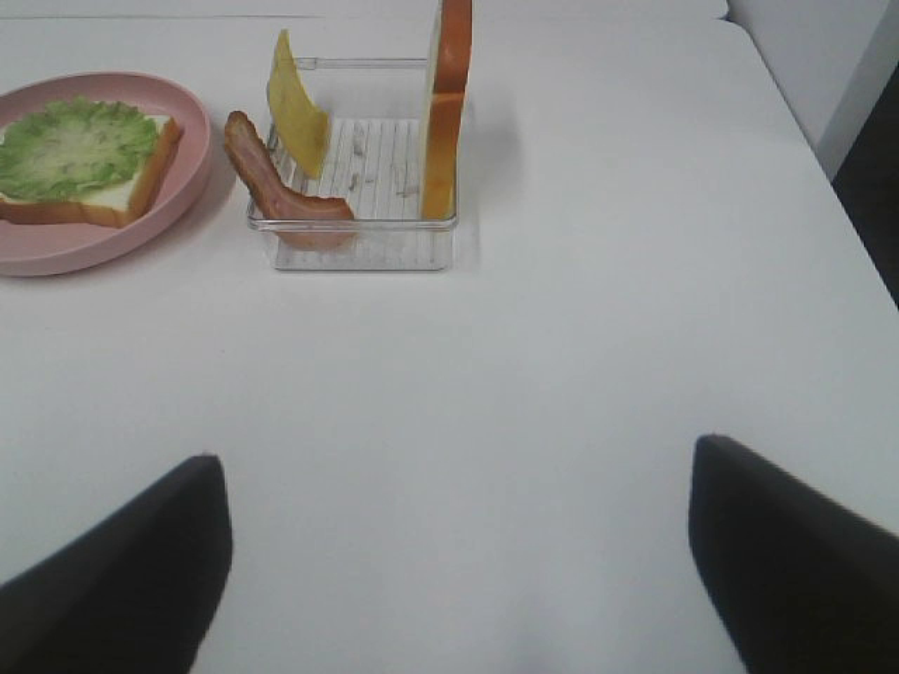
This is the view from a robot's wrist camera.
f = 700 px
Operator: To centre the bacon in the photo, should the bacon be slid right or left, as seen from the camera?
Robot: right
Operator: If I tell the robot to shift its gripper rightward in the camera frame, will that help it reach the bacon?
Robot: no
